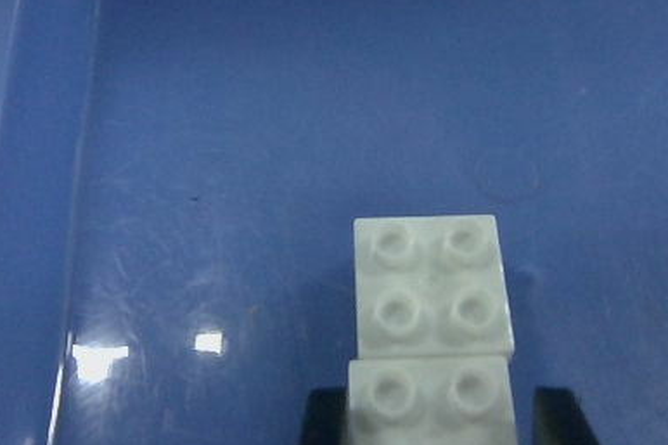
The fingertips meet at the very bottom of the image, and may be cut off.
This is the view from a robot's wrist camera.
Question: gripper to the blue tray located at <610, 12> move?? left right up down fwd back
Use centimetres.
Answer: right by 5.9cm, up by 8.9cm, forward by 9.9cm

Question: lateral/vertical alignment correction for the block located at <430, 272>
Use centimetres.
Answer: left by 0.1cm, up by 2.9cm

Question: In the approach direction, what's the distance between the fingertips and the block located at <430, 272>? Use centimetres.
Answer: roughly 1.8cm

